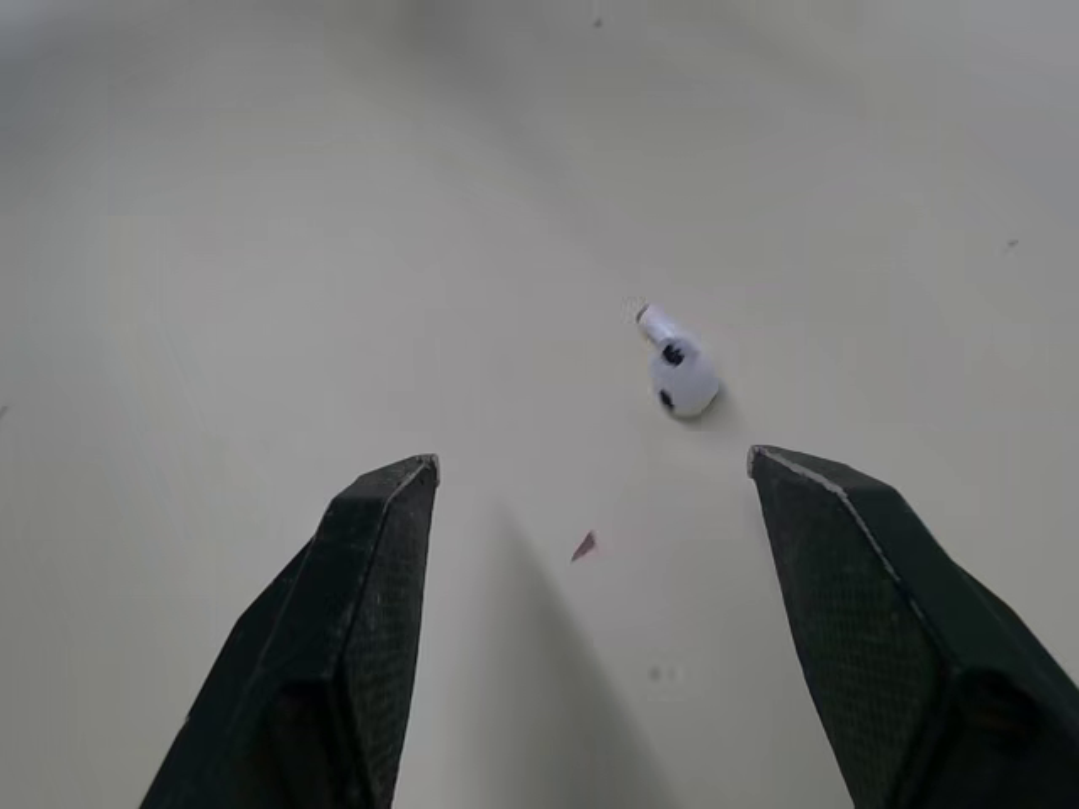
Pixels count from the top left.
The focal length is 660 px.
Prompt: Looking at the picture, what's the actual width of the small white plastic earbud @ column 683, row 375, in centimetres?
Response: 1.4 cm

